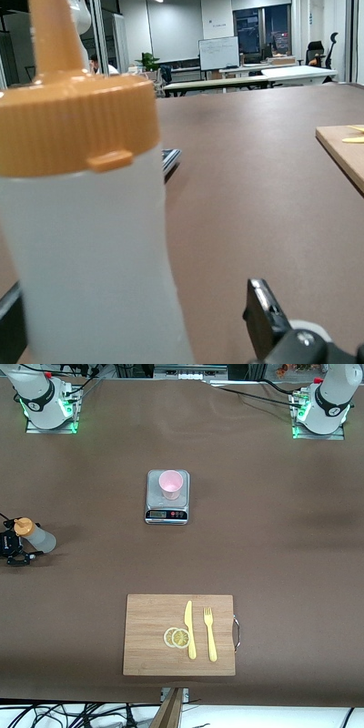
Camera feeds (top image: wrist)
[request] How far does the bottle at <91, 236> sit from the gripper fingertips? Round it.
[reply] Approx. 9cm.
